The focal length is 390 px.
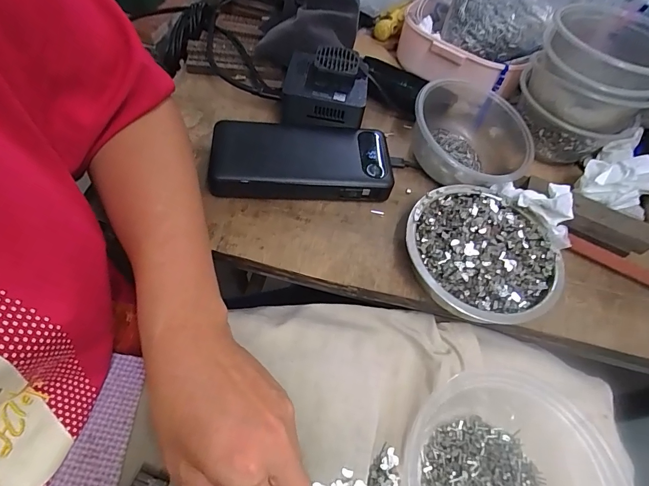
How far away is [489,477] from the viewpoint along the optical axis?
264 millimetres

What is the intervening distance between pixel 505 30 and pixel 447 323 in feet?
1.001

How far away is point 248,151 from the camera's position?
33.1 centimetres

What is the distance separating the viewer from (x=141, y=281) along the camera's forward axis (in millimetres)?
224

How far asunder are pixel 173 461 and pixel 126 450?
68 millimetres

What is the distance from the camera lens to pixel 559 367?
0.326m

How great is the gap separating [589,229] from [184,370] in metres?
0.343

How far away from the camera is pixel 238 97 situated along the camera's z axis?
405 mm

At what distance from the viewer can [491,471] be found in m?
0.267

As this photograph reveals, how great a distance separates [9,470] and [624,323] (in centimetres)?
43.3

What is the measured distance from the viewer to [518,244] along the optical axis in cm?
31.3

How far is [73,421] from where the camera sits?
9.67 inches

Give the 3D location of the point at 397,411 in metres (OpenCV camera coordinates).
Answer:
(0.054, 0.125, 0.290)

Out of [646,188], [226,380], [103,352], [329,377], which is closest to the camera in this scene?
[226,380]

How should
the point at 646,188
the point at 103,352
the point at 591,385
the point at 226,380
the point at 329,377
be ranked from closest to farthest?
the point at 226,380 < the point at 103,352 < the point at 329,377 < the point at 591,385 < the point at 646,188

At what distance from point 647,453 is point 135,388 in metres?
0.483

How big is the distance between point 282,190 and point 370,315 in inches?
5.13

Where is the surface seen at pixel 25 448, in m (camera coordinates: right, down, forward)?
(-0.171, 0.117, 0.224)

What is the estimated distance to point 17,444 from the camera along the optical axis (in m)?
0.222

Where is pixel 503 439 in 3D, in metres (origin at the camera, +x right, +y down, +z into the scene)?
(0.129, 0.142, 0.283)

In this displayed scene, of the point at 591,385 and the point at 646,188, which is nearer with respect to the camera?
the point at 591,385

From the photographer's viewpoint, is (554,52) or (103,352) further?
(554,52)

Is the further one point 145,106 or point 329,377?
point 329,377
